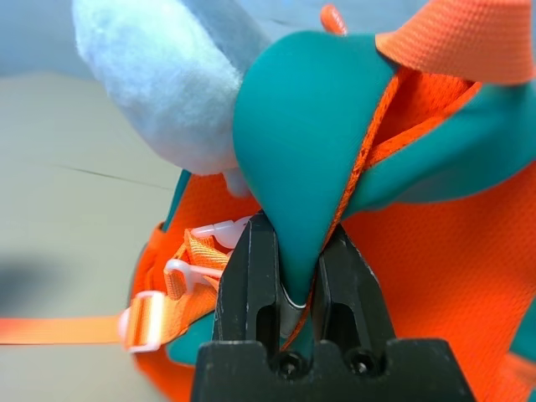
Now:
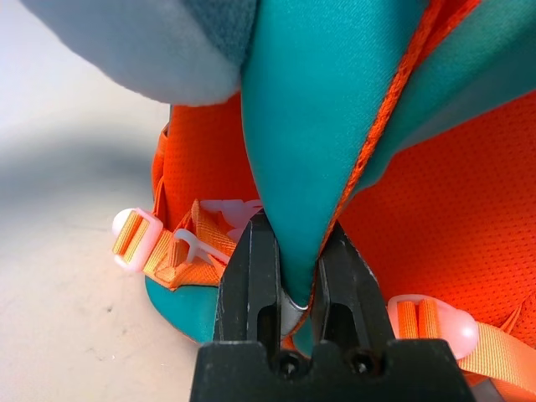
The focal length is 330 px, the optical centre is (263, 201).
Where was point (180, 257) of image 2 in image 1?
moved
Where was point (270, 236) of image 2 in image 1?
on the gripper
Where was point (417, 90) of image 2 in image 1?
moved
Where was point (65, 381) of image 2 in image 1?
out of view
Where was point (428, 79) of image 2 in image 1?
moved
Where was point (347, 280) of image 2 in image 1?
on the gripper
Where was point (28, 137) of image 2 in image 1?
out of view
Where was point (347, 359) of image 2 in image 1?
on the gripper
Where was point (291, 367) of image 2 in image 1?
on the gripper
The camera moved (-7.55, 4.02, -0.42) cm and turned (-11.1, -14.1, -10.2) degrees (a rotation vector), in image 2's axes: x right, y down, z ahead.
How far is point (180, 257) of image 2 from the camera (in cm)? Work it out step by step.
In image 1: it moved, so can't triangulate
Depth by eye ~ 15.2 cm
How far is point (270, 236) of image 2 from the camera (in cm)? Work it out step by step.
In image 1: it moves with the camera, so can't triangulate
Depth by eye ~ 10.4 cm
